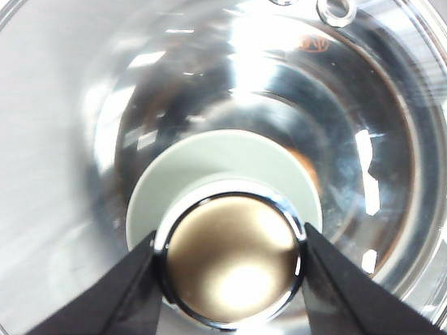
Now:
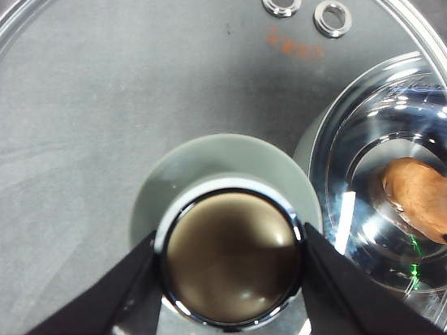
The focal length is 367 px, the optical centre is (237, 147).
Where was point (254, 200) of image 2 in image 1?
moved
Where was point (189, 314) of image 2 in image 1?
moved
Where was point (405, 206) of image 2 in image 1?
hidden
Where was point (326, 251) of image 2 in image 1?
on the gripper
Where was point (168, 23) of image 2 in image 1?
out of view
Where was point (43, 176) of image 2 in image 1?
out of view
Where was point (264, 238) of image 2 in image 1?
moved
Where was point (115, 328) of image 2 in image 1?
on the gripper
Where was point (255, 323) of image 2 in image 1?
moved
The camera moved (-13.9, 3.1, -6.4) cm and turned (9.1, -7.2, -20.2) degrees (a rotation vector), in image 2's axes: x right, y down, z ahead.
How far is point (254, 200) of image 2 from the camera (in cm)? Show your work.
In image 1: it moved, so can't triangulate
Depth by eye ≈ 10.2 cm
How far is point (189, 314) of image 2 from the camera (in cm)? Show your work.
In image 1: it moved, so can't triangulate
Depth by eye ≈ 10.3 cm
